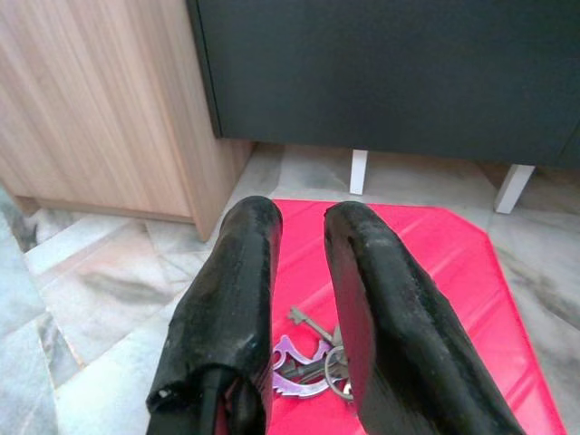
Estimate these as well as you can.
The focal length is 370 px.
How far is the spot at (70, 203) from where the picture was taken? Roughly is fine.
100 centimetres.
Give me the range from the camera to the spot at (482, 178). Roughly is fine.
110 centimetres.
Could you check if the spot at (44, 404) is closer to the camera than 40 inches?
Yep.
